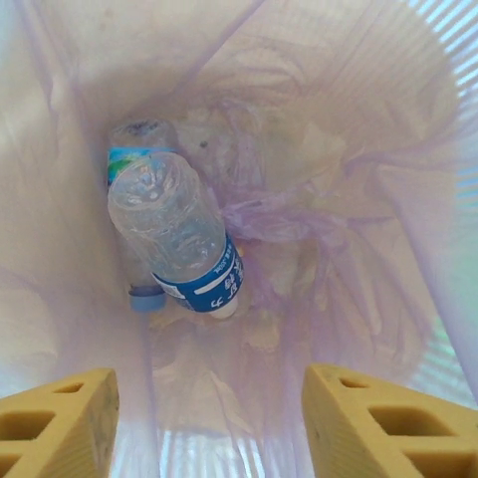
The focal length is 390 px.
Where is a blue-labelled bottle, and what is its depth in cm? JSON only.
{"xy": [163, 213], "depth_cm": 24.9}
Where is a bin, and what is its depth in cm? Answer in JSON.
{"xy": [387, 105], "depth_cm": 23.1}
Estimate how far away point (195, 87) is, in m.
0.288
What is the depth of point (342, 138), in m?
0.289
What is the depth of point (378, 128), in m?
0.246
